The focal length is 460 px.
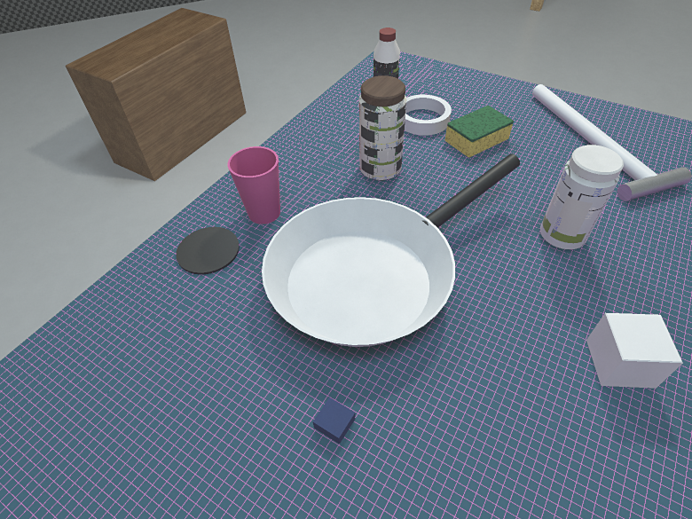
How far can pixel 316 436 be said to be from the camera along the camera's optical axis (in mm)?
478

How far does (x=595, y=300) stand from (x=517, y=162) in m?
0.22

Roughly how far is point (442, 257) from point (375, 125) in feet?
0.72

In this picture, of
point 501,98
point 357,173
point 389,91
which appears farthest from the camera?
point 501,98

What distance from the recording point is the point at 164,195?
2.09 metres

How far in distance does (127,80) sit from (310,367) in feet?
5.78

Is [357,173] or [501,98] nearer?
[357,173]

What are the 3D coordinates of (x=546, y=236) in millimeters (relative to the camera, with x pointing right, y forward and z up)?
(277, 640, 32)

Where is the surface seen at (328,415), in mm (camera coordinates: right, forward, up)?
(-18, 475, -161)

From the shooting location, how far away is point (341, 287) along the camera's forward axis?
601 millimetres

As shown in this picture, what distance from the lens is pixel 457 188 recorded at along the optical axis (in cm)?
73.0

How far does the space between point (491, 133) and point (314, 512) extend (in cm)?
62.2

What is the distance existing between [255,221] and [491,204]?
1.175 feet

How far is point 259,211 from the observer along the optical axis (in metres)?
0.67

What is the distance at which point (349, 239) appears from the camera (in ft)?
2.16

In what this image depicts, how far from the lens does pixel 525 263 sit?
625mm

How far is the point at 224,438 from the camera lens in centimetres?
48.0

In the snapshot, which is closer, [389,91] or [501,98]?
[389,91]

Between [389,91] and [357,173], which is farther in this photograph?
[357,173]

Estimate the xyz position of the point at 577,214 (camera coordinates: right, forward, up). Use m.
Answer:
(0.293, 0.584, 0.057)

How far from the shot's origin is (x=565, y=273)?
611 millimetres

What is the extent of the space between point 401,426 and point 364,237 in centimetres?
27.4

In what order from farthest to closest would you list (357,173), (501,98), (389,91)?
(501,98) > (357,173) > (389,91)
